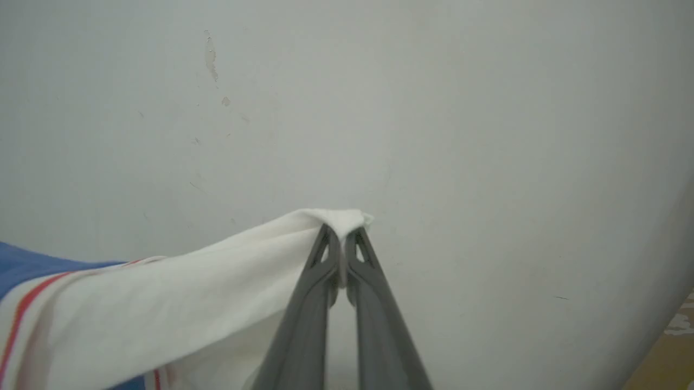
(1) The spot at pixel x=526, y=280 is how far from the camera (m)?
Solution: 0.560 metres
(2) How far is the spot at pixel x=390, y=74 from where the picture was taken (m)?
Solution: 0.488 metres
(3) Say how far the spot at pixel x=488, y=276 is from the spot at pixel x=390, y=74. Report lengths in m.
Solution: 0.457 metres
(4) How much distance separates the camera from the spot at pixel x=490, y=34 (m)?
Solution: 0.465 metres
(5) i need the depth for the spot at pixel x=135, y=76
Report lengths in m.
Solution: 0.512 metres
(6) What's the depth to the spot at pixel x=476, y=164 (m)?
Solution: 0.516 metres
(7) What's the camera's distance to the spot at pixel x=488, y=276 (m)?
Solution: 0.563 metres
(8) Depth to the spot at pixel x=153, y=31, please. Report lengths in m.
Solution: 0.490 metres
